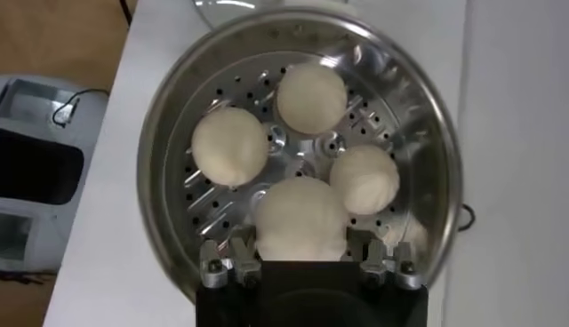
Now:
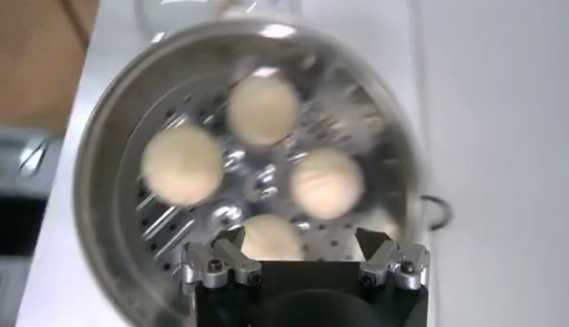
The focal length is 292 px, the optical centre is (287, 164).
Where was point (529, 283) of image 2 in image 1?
[537, 292]
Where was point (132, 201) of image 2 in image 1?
[179, 175]
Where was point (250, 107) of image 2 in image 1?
[298, 97]
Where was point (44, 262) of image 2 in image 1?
[86, 217]
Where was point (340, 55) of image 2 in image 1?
[396, 54]
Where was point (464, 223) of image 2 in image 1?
[482, 227]
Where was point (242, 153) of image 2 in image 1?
[285, 140]
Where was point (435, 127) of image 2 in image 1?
[469, 128]
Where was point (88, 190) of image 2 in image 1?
[147, 165]
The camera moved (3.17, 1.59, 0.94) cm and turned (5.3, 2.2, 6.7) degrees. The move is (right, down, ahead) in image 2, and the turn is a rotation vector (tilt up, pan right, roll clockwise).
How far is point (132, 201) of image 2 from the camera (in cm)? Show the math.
Match in image 1: (179, 175)
Lens distortion: small
Corrected for the turn = (179, 175) rotated by (-5.3, -2.2, -6.7) degrees = (169, 216)
Disparity in x = 169 - 132 = 37 px
Pixels from centre = 169 - 287 = -118 px
Depth = (focal length * move right - pixels from centre * move ahead) / disparity = (292 * 3.17 - (-118) * 0.94) / 37 = (925.64 - (-110.92)) / 37 = 1036.56 / 37 = 28.0 cm
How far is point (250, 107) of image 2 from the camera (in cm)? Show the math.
Match in image 1: (298, 97)
Lens distortion: small
Corrected for the turn = (298, 97) rotated by (-5.3, -2.2, -6.7) degrees = (281, 125)
Disparity in x = 281 - 250 = 31 px
Pixels from centre = 281 - 287 = -6 px
Depth = (focal length * move right - pixels from centre * move ahead) / disparity = (292 * 3.17 - (-6) * 0.94) / 31 = (925.64 - (-5.64)) / 31 = 931.28 / 31 = 30.0 cm
